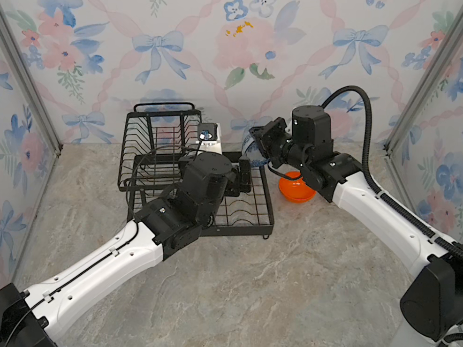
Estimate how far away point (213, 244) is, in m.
0.99
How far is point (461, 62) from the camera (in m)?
0.93
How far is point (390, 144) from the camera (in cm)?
122.8
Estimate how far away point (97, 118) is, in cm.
117.0
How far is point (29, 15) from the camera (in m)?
0.91
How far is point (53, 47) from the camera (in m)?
0.98
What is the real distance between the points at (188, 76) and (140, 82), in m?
0.15
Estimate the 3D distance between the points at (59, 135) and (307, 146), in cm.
92.6
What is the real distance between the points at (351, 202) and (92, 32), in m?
0.79
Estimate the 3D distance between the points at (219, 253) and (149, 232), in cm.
50.3
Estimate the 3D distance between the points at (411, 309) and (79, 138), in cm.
108.9
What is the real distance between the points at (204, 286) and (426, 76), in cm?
88.0
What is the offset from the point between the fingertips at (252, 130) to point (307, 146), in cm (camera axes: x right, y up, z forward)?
7.0, -5.8, -20.2
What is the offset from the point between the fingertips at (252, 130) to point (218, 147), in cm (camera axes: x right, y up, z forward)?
-8.7, -6.0, -20.1
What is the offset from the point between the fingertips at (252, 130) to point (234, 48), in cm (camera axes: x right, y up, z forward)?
-2.8, 25.5, 16.2
